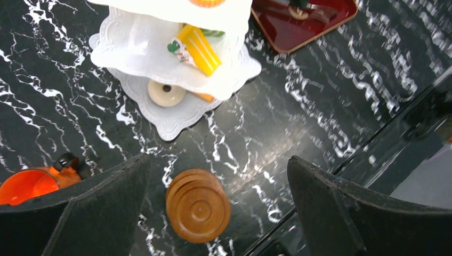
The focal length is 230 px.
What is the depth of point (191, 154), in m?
0.457
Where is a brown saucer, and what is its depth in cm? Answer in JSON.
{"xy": [198, 207], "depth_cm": 41.9}
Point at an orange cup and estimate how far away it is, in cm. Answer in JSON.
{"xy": [37, 181], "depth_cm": 39.4}
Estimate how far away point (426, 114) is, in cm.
54.4
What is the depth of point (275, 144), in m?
0.486
